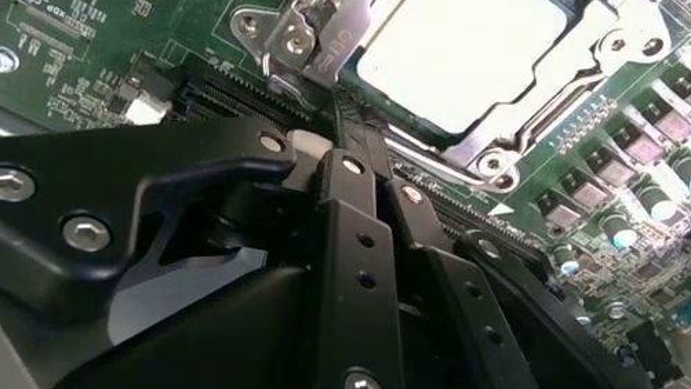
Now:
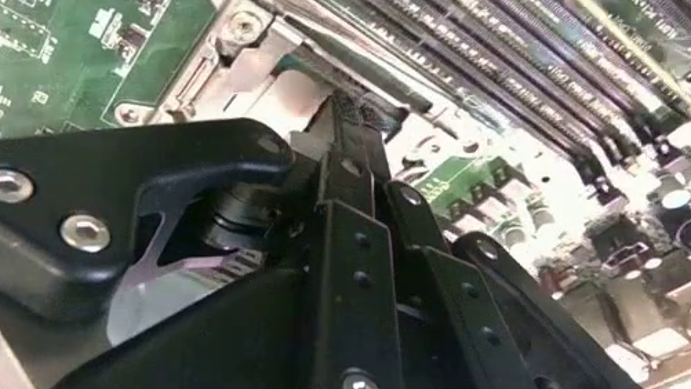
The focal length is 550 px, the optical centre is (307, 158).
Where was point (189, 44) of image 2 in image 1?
out of view
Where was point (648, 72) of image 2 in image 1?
out of view
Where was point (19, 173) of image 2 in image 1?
on the gripper
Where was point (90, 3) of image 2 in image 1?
out of view
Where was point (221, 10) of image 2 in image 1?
out of view
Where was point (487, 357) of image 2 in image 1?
on the gripper
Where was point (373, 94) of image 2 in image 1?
out of view
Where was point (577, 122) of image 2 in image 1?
out of view
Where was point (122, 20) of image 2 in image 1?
out of view
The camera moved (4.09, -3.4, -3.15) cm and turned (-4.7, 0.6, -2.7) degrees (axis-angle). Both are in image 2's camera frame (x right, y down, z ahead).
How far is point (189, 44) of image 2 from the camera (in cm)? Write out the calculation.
Same point in image 1: out of view, so can't triangulate
Depth ≈ 15.6 cm
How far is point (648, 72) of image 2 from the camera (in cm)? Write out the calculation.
Same point in image 1: out of view, so can't triangulate
Depth ≈ 15.6 cm
